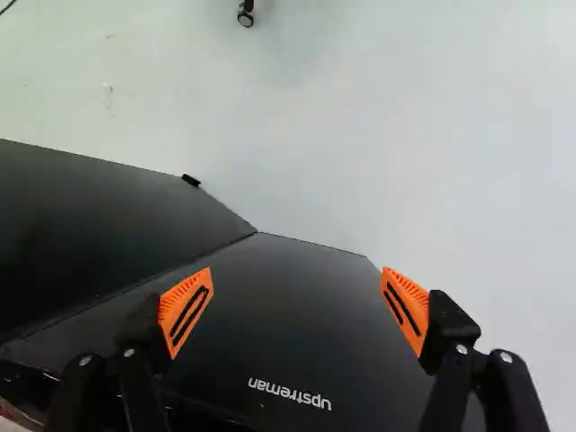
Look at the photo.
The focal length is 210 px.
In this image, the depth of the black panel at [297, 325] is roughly 26.9 centimetres.
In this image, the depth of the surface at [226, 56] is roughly 89.7 centimetres.
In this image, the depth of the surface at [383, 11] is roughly 82.3 centimetres.
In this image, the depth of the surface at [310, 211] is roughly 91.7 centimetres.
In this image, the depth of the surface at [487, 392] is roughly 9.9 centimetres.
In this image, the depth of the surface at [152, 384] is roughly 9.0 centimetres.
